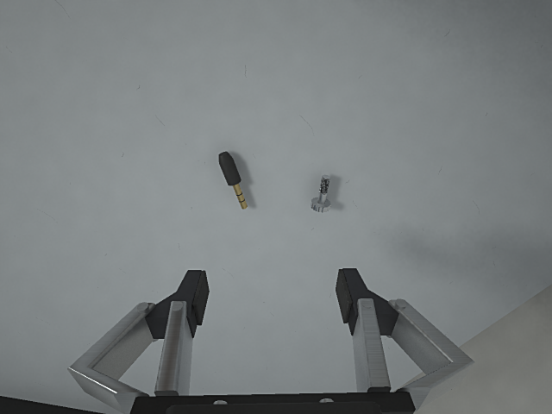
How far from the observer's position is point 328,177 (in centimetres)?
25.5

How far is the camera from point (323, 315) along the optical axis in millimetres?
382

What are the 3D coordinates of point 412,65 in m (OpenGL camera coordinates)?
(0.105, 0.108, -0.215)

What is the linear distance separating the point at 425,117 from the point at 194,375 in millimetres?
501

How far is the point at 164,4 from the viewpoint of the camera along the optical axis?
0.633 feet

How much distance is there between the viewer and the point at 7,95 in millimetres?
225

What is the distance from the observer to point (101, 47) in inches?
8.14

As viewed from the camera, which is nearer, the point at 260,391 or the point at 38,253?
the point at 38,253

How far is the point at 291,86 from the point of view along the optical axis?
22.2 cm

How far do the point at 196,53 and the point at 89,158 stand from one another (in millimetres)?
138

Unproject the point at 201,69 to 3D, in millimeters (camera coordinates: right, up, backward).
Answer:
(-57, 105, -215)

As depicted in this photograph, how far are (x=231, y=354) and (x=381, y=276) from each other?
0.261 m

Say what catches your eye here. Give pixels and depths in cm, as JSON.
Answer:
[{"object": "bolt", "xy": [322, 201], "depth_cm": 26.6}, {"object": "plug", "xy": [232, 176], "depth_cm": 25.1}]

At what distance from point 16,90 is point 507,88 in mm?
391

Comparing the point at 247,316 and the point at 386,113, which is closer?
the point at 386,113

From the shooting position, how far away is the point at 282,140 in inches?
9.70

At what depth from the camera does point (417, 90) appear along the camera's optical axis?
0.225m

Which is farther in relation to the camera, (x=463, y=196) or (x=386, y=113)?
(x=463, y=196)
